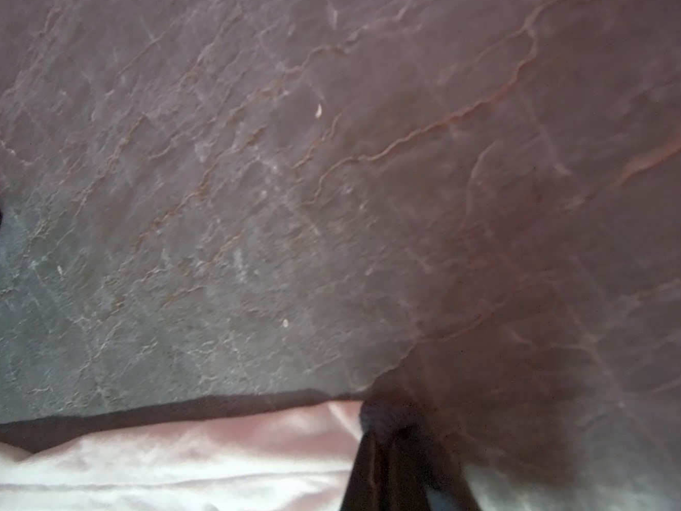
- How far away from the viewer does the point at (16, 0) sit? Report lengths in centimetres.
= 16.2
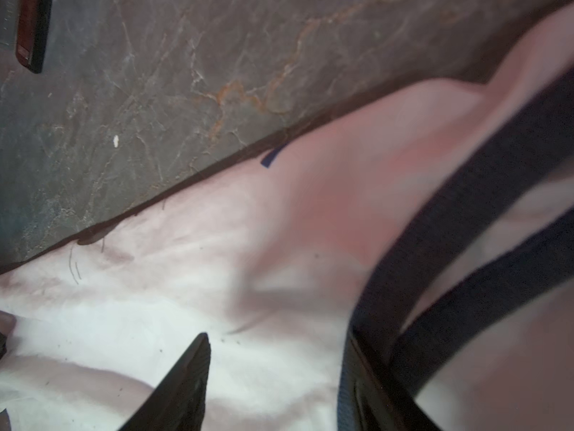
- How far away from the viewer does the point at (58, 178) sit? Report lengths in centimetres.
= 19.4
